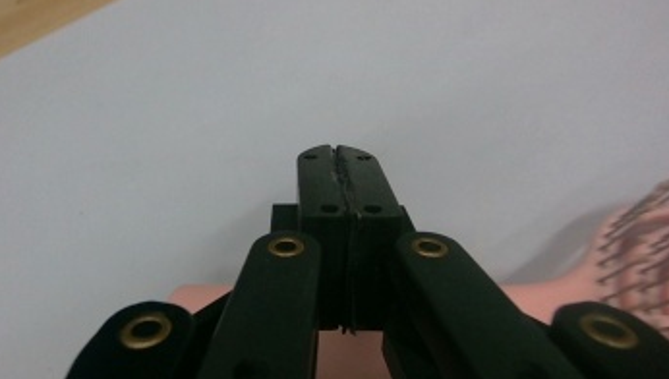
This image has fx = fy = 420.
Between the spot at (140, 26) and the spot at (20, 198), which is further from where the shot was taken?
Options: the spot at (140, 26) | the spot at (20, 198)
the spot at (140, 26)
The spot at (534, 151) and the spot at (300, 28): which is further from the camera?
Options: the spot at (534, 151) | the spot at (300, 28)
the spot at (300, 28)
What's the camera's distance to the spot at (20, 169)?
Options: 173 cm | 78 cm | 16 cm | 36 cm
16 cm
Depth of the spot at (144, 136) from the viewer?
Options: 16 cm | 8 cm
16 cm
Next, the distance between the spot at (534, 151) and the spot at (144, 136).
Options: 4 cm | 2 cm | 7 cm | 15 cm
15 cm
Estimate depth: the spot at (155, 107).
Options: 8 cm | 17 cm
17 cm
